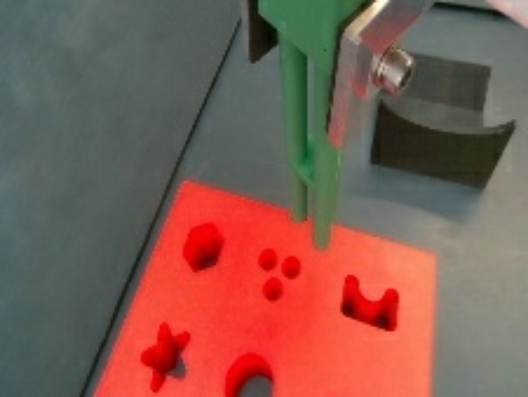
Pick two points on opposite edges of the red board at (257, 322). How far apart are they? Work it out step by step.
Real span ≈ 23.6 cm
Edges: (127, 317), (432, 329)
Span in pixels = √((432 − 127)² + (329 − 317)²) = 305 px
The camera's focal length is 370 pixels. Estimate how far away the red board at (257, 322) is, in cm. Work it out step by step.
Distance from the camera = focal length × real span ÷ span in pixels = 370 × 23.6 ÷ 305 = 28.6 cm
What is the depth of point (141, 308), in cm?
29.5
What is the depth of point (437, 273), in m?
0.34
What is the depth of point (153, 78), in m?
0.41
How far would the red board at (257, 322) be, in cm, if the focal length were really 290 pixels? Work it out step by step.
Distance from the camera = focal length × real span ÷ span in pixels = 290 × 23.6 ÷ 305 = 22.4 cm
